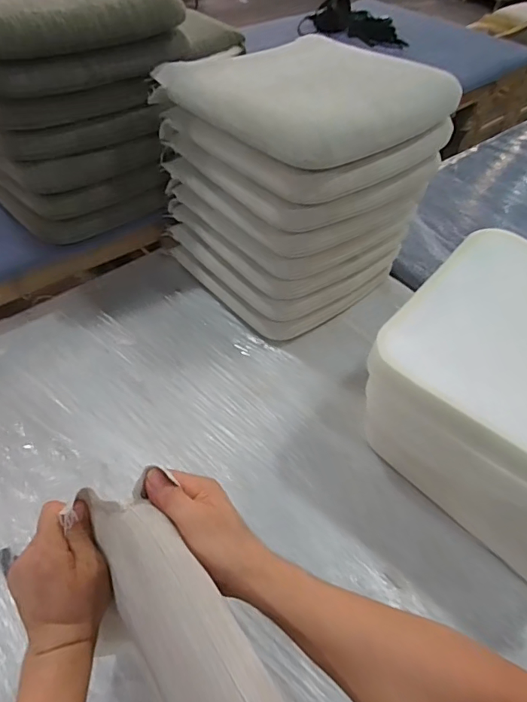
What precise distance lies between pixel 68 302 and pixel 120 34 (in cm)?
58.1

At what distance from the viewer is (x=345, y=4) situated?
216.4cm

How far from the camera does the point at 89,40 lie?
0.84 m

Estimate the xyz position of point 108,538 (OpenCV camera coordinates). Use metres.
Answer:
(-0.143, 0.172, 0.437)

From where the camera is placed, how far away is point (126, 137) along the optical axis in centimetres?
101.4

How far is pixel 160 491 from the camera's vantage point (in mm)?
429

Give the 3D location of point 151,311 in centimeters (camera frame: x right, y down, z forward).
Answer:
(-27.6, -9.9, 117.8)

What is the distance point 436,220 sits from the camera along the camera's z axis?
1.45 m

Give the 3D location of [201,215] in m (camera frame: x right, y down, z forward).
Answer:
(-0.141, -0.308, 1.084)

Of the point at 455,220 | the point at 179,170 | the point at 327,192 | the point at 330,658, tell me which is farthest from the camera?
the point at 455,220

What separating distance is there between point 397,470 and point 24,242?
976mm

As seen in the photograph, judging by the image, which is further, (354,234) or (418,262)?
(418,262)

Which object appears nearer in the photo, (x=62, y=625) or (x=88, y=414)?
(x=62, y=625)

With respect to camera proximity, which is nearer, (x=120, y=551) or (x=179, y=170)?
(x=120, y=551)

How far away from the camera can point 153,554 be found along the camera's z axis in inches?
15.28

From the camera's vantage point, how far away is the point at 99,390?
1.00 metres

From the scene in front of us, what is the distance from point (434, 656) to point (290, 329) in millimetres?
791

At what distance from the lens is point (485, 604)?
783mm

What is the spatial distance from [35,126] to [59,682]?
914 mm

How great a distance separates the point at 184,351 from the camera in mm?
1086

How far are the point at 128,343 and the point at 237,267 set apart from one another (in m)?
0.30

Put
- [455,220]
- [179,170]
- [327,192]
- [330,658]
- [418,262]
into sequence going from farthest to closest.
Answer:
[455,220] → [418,262] → [179,170] → [327,192] → [330,658]

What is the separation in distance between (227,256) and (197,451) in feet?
1.45
